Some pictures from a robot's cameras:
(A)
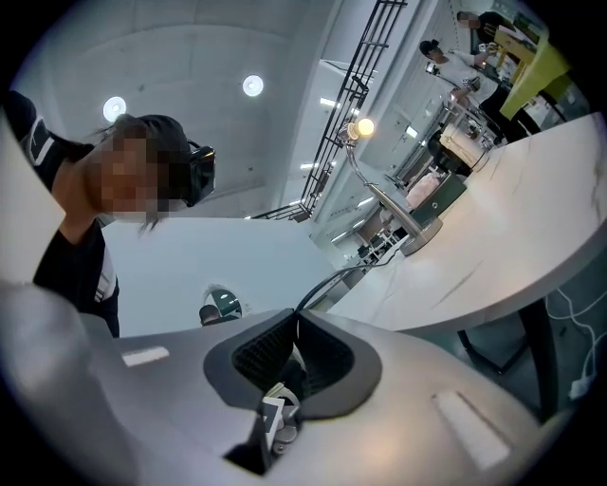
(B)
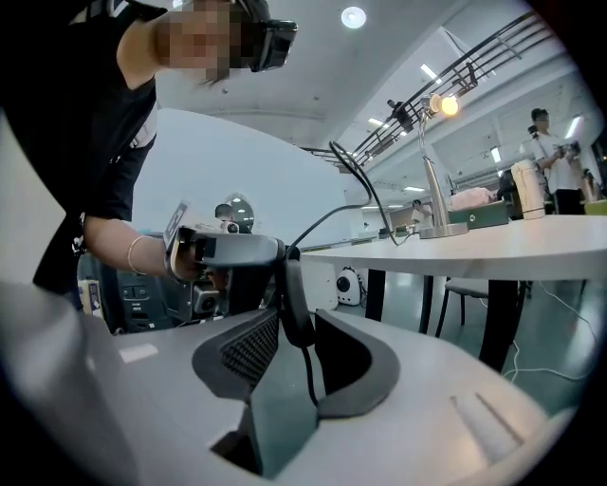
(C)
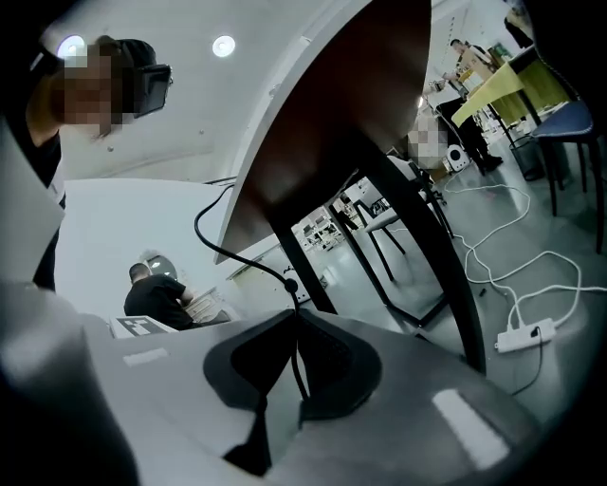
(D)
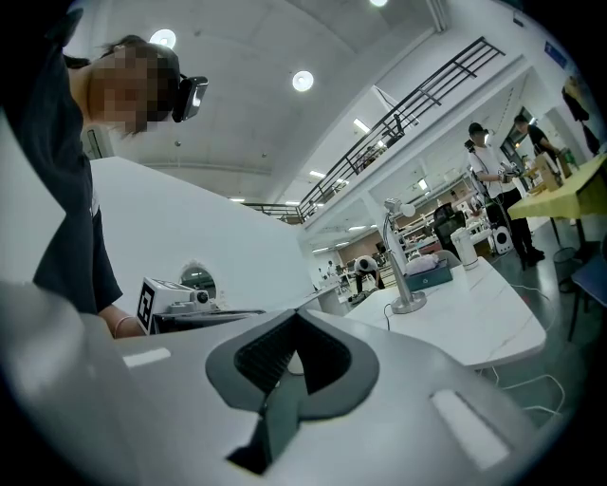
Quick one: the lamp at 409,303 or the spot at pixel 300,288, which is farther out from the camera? The spot at pixel 300,288.
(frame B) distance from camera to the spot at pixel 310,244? ~6.8 feet.
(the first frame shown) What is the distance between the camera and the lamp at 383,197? ~1.3 feet.
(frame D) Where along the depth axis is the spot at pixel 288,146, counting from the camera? ~16.2 feet.
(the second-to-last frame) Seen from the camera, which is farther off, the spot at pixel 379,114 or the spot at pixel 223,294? The spot at pixel 223,294.
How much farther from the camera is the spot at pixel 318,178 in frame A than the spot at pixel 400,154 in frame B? 6.3 feet.
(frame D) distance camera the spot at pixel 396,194 ~12.8 feet.
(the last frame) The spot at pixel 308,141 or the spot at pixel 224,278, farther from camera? The spot at pixel 308,141.
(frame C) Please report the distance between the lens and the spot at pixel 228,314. ~4.0 feet.
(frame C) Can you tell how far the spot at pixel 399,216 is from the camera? ~0.7 feet.
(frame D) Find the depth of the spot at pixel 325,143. ~16.4 feet.
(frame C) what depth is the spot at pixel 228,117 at ~12.4 feet.
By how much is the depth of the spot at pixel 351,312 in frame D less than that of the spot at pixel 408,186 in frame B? 12.1 feet.
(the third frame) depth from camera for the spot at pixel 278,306 ~4.6 feet.
